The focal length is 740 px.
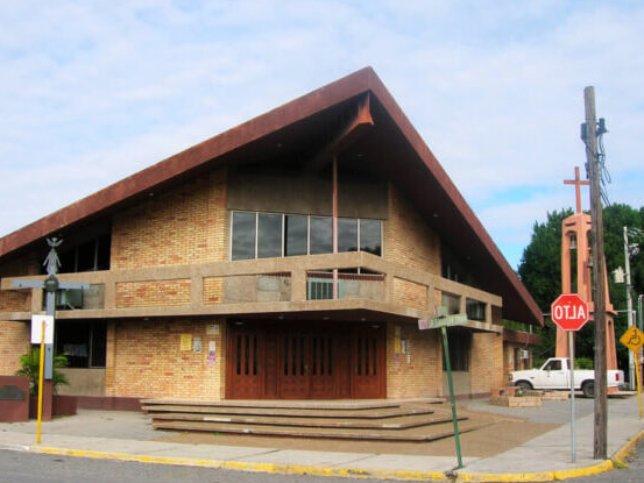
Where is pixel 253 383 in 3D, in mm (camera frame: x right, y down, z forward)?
(-1892, 3912, 20393)

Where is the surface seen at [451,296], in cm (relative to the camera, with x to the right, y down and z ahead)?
(411, 174, 2380)

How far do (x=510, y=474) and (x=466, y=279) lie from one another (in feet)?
65.4

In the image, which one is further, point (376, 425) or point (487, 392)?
point (487, 392)

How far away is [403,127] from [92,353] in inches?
447

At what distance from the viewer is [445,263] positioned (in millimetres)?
28197

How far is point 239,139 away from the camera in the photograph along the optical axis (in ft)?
63.7

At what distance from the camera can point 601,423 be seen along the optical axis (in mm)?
13213

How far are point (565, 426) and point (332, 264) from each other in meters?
7.32

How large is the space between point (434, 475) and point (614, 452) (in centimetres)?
429

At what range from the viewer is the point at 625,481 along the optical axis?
11142mm

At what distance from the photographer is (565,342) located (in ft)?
126

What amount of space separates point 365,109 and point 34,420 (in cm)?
1150

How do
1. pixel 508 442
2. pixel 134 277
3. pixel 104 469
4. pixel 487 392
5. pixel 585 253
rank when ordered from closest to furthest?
pixel 104 469, pixel 508 442, pixel 134 277, pixel 487 392, pixel 585 253

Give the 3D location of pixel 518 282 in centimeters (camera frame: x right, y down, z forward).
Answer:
(816, 169, 3108)

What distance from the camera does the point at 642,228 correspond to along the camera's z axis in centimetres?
5924

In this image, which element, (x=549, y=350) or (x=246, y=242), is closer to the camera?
(x=246, y=242)

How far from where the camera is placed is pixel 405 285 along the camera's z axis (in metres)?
20.3

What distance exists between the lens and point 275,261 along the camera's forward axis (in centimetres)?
1870

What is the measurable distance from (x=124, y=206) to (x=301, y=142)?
18.2 ft

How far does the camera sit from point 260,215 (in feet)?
70.2

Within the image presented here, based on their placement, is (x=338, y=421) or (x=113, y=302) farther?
(x=113, y=302)

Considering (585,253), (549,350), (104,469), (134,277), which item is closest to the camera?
(104,469)
